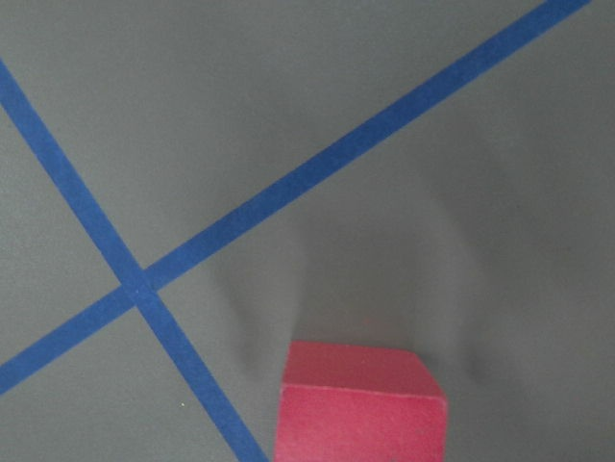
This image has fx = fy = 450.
The distance between the camera and point (x=405, y=83) comes out to 17.8 centimeters.
In this image, the depth of point (x=86, y=241) is roughly 18.2 centimeters.
The range from the camera to point (x=247, y=444) is 18.4 centimeters.
Measured from the camera, point (x=168, y=37) is 17.9 centimeters away.
